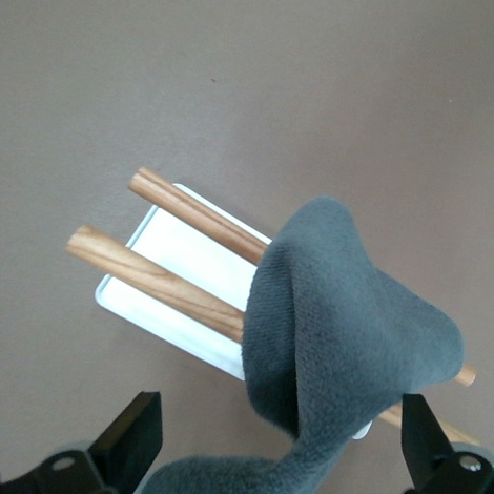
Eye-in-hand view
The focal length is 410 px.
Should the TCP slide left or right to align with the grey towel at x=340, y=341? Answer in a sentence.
To reach the grey towel, the hand has to go right.
